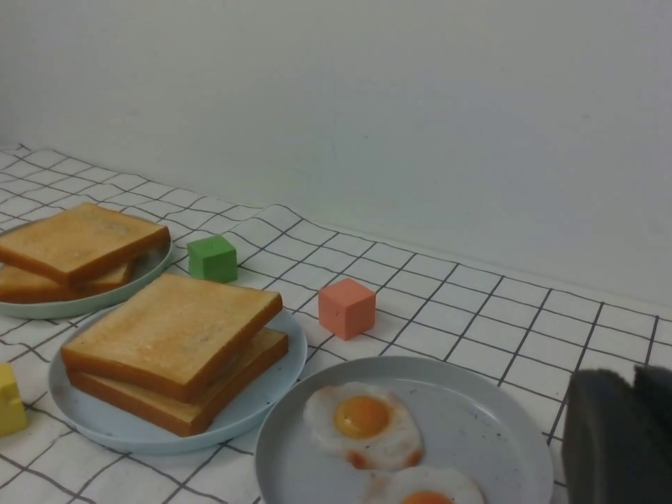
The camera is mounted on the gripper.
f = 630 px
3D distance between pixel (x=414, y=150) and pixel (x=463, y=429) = 30.7 centimetres
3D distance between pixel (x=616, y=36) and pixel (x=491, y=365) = 28.7 centimetres
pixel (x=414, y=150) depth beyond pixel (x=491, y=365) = 14.1 centimetres
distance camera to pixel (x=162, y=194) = 80.1 centimetres
